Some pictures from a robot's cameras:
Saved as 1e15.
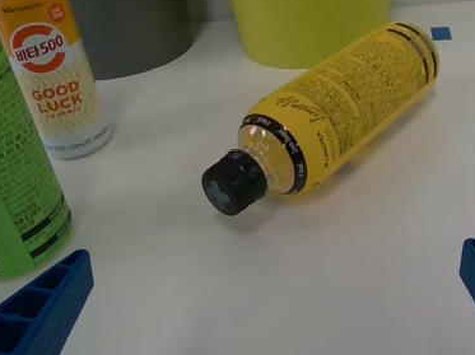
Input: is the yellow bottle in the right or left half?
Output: Right
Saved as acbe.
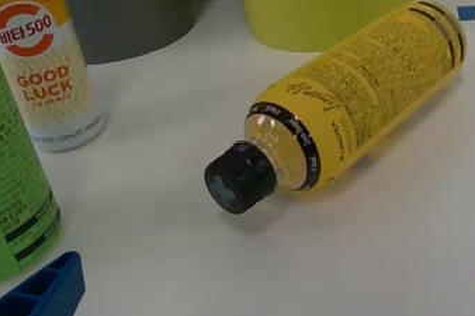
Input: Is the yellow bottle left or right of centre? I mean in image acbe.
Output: Right
